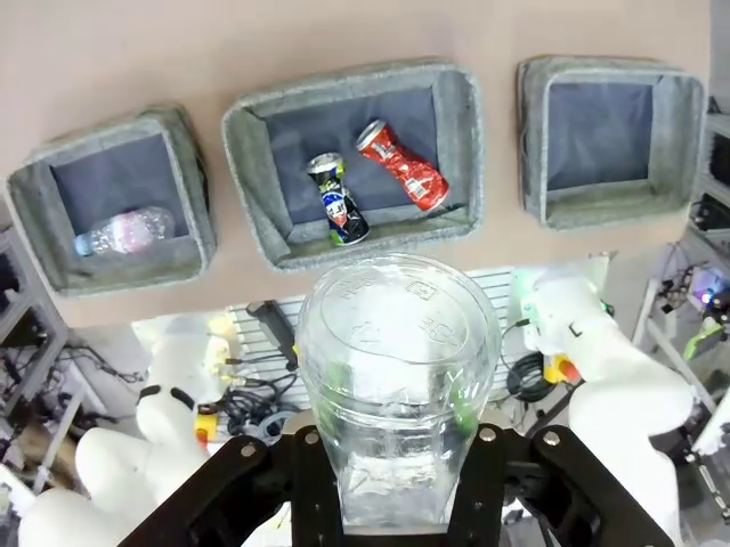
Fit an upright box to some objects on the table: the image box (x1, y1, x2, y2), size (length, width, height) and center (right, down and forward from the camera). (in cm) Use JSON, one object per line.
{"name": "gray fabric bin", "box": [518, 57, 706, 230], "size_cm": [30.4, 23.4, 8.5], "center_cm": [35.3, -18.9, 48.3]}

